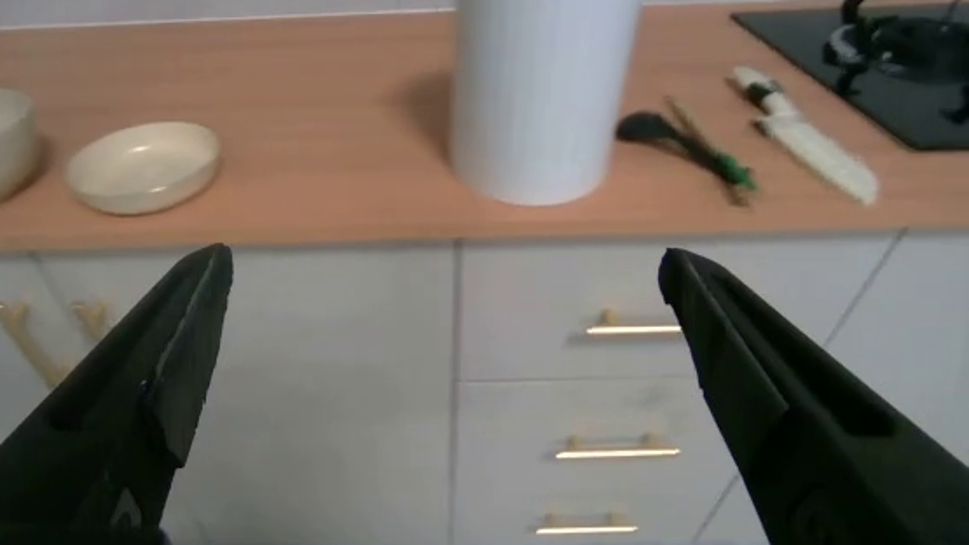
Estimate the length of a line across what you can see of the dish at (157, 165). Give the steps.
Actual size ≈ 13.8 cm
Edges: (69, 188), (220, 150)
Size in pixels = √((220 − 69)² + (188 − 150)²) = 156 px
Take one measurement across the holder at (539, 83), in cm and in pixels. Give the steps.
Actual size ≈ 13.5 cm
Edges: (454, 80), (623, 86)
Size in pixels = √((623 − 454)² + (86 − 80)²) = 169 px
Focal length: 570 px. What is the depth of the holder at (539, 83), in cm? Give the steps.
Depth = focal length × actual size ÷ size in pixels = 570 × 13.5 ÷ 169 = 45.5 cm
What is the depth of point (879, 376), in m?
0.645
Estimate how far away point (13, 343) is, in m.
0.623
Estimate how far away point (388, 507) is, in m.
0.892
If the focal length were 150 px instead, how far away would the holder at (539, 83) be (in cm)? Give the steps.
Depth = focal length × actual size ÷ size in pixels = 150 × 13.5 ÷ 169 = 12.0 cm
